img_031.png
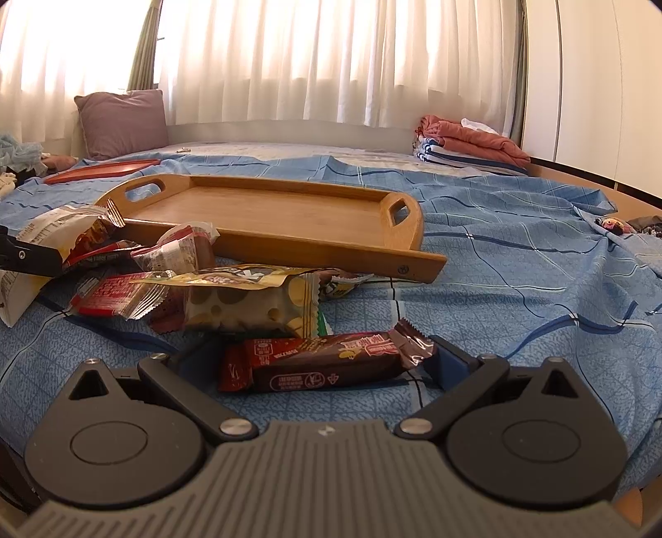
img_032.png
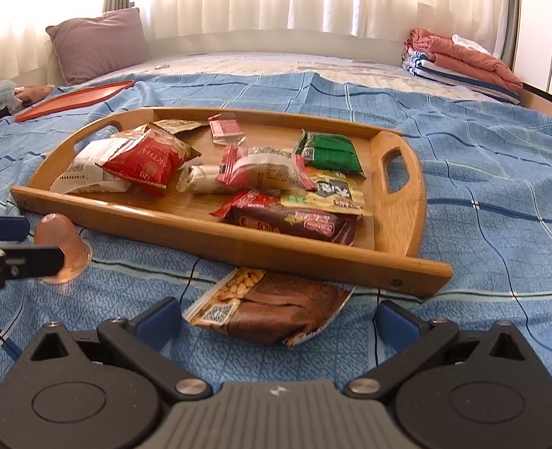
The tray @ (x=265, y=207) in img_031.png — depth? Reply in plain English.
Approximately 36.1 centimeters.
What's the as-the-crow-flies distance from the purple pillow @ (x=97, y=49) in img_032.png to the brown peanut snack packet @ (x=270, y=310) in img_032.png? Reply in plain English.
The distance is about 164.9 centimeters.
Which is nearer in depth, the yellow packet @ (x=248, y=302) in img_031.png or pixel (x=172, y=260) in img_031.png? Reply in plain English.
The yellow packet @ (x=248, y=302) in img_031.png is closer.
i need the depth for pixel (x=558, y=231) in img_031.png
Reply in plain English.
It's roughly 39.6 centimeters from the lens.
